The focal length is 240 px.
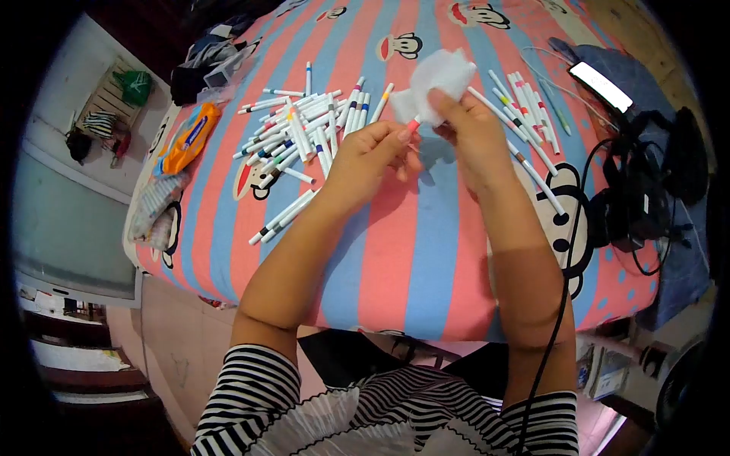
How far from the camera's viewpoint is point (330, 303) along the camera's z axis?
0.31m

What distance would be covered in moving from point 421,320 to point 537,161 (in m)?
0.28

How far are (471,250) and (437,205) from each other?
7.0 centimetres

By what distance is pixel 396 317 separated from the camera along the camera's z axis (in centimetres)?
28.9

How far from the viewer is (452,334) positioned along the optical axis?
0.910 feet

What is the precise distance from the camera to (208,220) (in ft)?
1.19

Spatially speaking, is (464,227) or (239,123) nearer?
(464,227)

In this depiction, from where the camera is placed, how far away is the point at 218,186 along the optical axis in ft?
1.24

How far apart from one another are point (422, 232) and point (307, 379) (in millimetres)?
480

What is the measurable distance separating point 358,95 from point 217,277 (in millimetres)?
402

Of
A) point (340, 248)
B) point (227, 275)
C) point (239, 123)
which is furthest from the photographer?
point (239, 123)

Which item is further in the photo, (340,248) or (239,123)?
(239,123)

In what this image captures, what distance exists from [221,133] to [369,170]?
16.42 inches

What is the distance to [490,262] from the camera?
25.6cm

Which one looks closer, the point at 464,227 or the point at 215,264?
the point at 464,227

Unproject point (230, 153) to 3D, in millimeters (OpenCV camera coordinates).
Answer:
(-271, -147, 392)

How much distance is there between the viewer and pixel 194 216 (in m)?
0.38

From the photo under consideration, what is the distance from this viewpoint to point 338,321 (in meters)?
0.32

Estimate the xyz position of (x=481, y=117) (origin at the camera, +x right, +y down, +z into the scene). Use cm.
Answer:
(11.2, -10.8, 19.2)

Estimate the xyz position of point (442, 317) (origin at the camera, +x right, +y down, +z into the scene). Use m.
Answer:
(0.096, 0.115, 0.272)

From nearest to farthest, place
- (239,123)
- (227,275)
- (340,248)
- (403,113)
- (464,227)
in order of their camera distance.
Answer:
(403,113), (464,227), (340,248), (227,275), (239,123)

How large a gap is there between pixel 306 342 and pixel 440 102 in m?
0.54

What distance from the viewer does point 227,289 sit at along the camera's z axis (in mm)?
352
